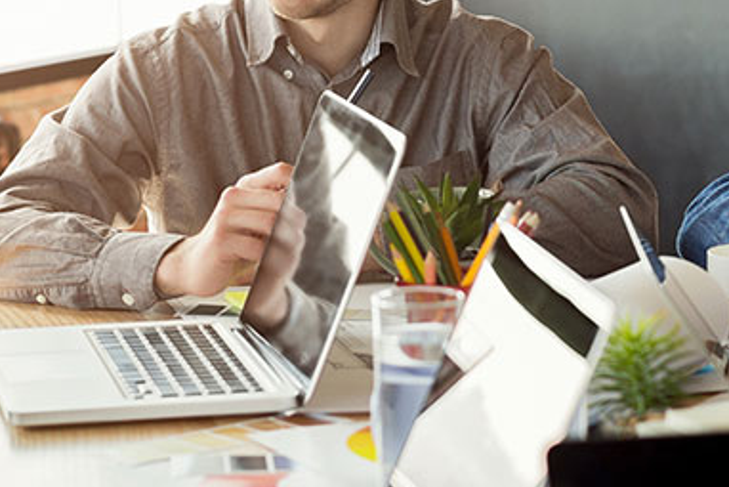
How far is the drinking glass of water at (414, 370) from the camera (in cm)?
156.0
